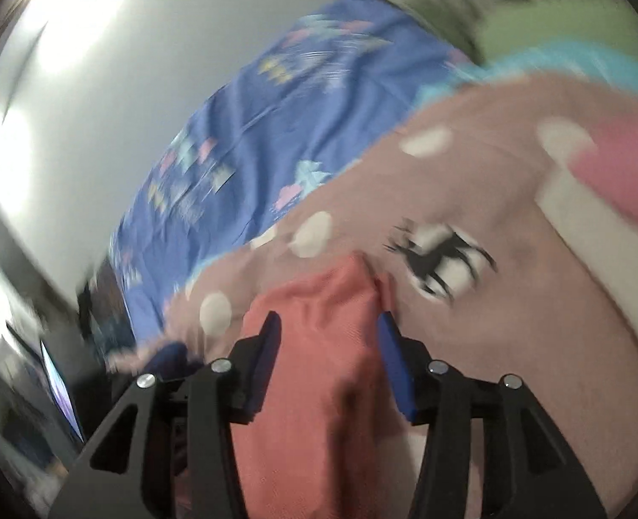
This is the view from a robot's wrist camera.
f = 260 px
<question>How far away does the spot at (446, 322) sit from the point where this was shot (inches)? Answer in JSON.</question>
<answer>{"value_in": 6.7}</answer>
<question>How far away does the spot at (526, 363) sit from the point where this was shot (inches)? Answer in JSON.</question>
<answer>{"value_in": 3.8}</answer>
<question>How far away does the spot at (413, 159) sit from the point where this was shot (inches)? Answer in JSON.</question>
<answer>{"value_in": 11.8}</answer>
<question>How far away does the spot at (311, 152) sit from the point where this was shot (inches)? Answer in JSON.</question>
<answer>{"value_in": 25.3}</answer>
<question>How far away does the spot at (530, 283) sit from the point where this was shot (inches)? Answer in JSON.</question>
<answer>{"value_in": 5.5}</answer>
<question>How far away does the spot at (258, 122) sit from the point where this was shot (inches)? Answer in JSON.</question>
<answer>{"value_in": 26.0}</answer>
